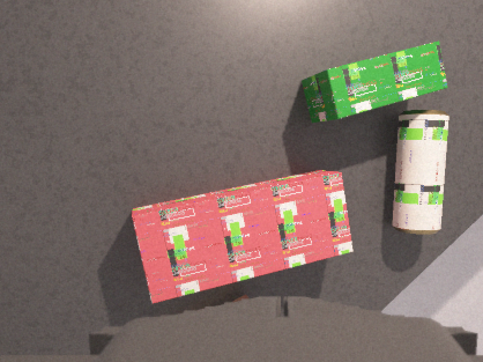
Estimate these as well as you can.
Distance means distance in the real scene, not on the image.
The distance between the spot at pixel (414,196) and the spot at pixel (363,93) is 0.131 m.
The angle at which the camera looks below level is 77°.
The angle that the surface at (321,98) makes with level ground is 90°.
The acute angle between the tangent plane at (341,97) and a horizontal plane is 1°.
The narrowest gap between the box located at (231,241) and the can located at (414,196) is 0.069 m.
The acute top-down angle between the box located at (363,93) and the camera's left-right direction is 16°.
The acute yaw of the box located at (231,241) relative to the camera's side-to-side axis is 11°.
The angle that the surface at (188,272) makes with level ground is 0°.
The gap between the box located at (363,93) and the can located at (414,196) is 0.014 m.
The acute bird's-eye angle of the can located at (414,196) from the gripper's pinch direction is 88°.
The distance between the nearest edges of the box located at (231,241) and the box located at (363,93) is 0.052 m.
